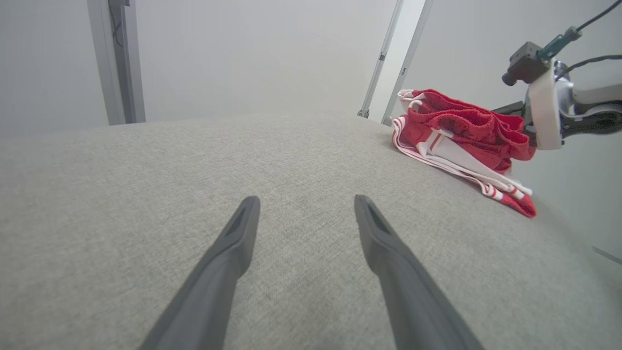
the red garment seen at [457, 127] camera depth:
28.4 centimeters
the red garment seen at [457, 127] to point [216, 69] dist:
53.0 centimeters
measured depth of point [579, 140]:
63.1 centimeters
